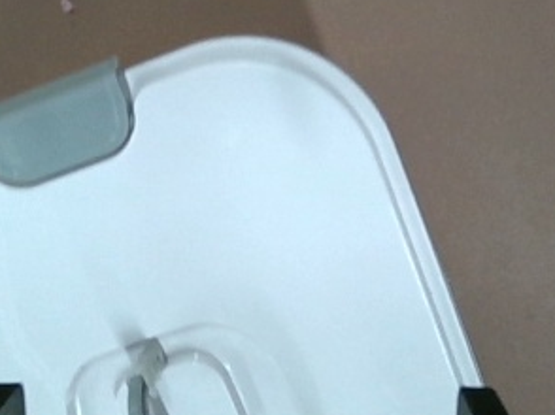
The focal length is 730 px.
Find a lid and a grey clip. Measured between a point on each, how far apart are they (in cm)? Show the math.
Lid: at (208, 291), depth ≈ 29.1 cm
Grey clip: at (68, 123), depth ≈ 27.1 cm
Offset across the image ≈ 8.3 cm
Depth offset = 29.1 − 27.1 = 2.0 cm
Distance = √(offset across the image² + depth offset²) = √(8.3² + 2.0²) = 8.5 cm
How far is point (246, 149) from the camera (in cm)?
27.5
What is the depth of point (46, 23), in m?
0.420
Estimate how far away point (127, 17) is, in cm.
41.6
